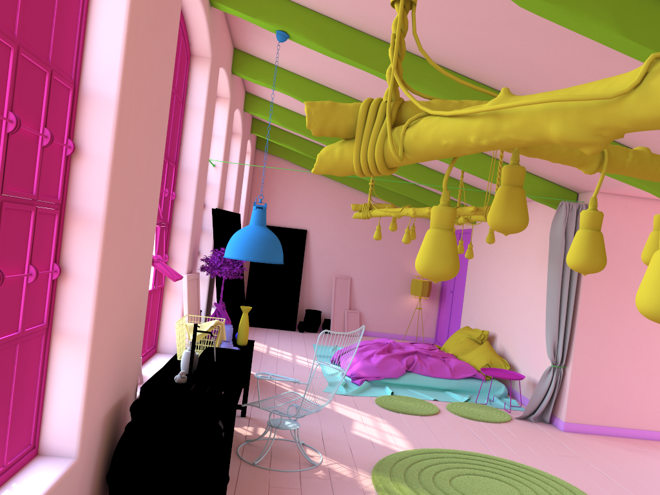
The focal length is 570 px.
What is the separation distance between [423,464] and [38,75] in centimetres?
431

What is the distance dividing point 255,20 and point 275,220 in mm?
7817

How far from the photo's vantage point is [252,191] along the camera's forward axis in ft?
41.2

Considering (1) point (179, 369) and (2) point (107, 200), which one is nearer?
(2) point (107, 200)

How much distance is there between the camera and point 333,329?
491 inches

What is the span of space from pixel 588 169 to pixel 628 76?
0.68 metres

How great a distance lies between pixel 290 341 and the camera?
432 inches

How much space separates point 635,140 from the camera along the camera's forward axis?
16.3ft

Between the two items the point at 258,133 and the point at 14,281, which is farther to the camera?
the point at 258,133

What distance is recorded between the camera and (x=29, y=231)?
2.46 metres

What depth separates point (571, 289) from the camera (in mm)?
6959

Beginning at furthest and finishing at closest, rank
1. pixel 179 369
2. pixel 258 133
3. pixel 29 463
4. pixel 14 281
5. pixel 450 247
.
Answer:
pixel 258 133 > pixel 179 369 > pixel 29 463 > pixel 14 281 > pixel 450 247

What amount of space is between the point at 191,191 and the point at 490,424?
14.5 ft

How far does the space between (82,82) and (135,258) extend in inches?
42.4

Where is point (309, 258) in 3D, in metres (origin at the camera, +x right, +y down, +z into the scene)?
(-0.45, 0.09, 12.68)

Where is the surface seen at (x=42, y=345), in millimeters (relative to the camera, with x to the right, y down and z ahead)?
(-1382, 440, 2744)

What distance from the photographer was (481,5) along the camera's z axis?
3.79m

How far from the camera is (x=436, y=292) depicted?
12.9m

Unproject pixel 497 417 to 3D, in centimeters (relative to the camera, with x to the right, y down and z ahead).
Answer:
(207, 203, 708)

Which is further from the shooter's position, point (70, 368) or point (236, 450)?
point (236, 450)

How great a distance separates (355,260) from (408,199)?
179 cm

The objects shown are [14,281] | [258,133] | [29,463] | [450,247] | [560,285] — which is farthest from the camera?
[258,133]

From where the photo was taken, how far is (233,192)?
9.19 metres
